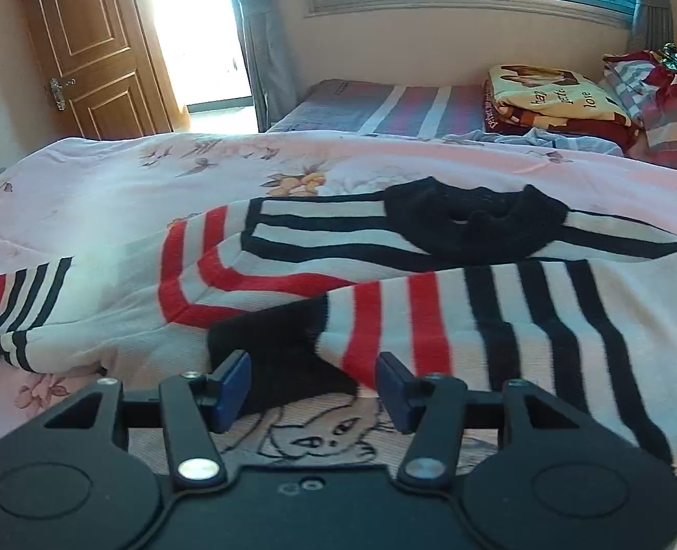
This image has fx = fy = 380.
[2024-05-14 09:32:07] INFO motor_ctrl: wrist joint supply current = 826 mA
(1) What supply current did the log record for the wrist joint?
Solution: The log recorded a supply current of 826 mA.
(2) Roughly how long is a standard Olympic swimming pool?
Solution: 50 metres
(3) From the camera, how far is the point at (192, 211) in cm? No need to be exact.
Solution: Around 38 cm
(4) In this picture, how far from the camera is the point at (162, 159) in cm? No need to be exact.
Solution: Around 51 cm
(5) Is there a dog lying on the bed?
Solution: No, there is no dog on the bed.
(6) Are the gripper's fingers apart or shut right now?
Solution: Open, with the fingers apart
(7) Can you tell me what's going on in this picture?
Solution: A black gripper is in front of a white sweater with red and black stripes, laid out on a pink floral bed cover in a bedroom.
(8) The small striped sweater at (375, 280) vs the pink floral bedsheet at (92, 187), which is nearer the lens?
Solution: The small striped sweater
